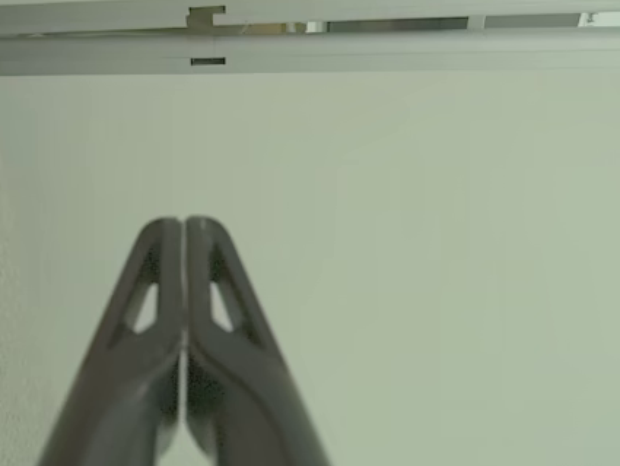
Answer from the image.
Question: Could you check if pixel x=229, y=183 is closer to the camera than 200 centimetres? Reply YES or NO.
Answer: YES

Question: is pixel x=29, y=431 nearer to camera compared to pixel x=442, y=441
Reply YES or NO.
Answer: YES

Question: What's the length of the vector from pixel x=442, y=441 to pixel x=444, y=266 in cm?
Answer: around 32.5 centimetres

Question: Is it pixel x=149, y=29 or pixel x=355, y=441 that's farther from the camera?
Answer: pixel x=355, y=441

Question: Estimate the real-world distance between pixel x=552, y=98 and pixel x=149, y=29. [cm]
Answer: around 40.5 centimetres

